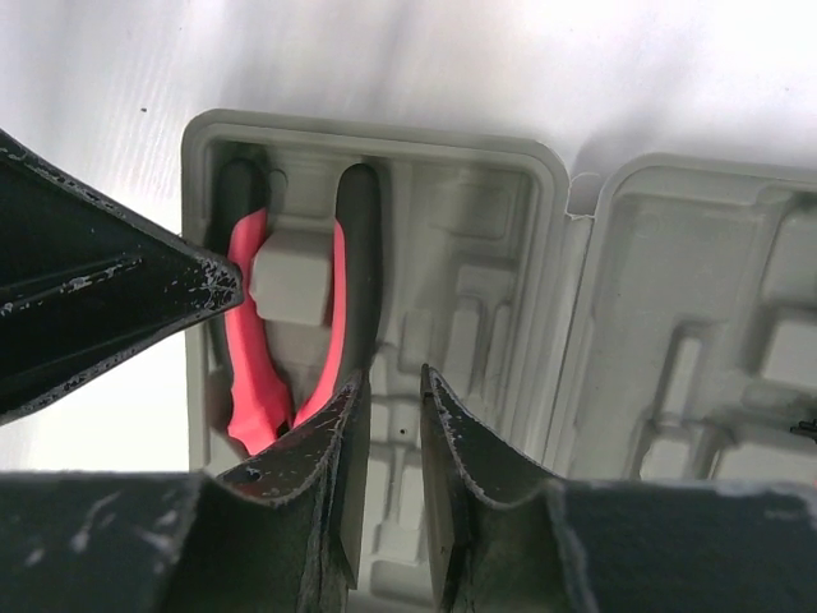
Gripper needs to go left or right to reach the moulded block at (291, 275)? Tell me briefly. Looks like left.
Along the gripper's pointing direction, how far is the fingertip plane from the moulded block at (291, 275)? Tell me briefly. Roughly 41 mm ahead of the tips.
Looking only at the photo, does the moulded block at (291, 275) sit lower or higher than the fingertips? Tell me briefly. The moulded block at (291, 275) is higher in the photo.
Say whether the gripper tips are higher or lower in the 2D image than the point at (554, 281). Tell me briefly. The gripper tips are lower in the 2D image.
